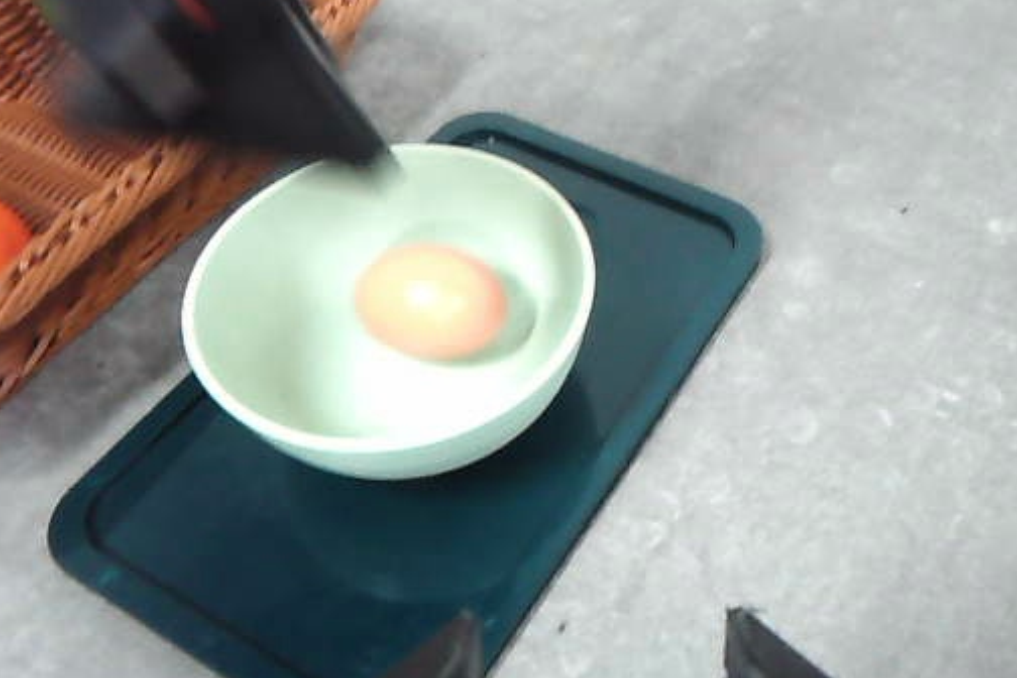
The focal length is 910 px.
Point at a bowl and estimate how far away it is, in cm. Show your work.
Position in the image: (283, 354)
Edge pixels: (207, 245), (572, 367)
Span in the image = sqrt((572 - 207)^2 + (367 - 245)^2) = 385 px
Real span: about 12.8 cm
Distance = focal length * real span / span in the image = 910 * 12.8 / 385 = 30.3 cm
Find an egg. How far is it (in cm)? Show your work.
Position in the image: (430, 299)
Edge pixels: (356, 302), (507, 302)
Span in the image = 507 - 356 = 151 px
Real span: about 5.5 cm
Distance = focal length * real span / span in the image = 910 * 5.5 / 151 = 33.1 cm
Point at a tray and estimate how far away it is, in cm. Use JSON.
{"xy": [295, 576], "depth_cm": 30.8}
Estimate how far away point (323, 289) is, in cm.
34.0
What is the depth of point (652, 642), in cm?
29.8
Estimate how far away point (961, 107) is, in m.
0.438
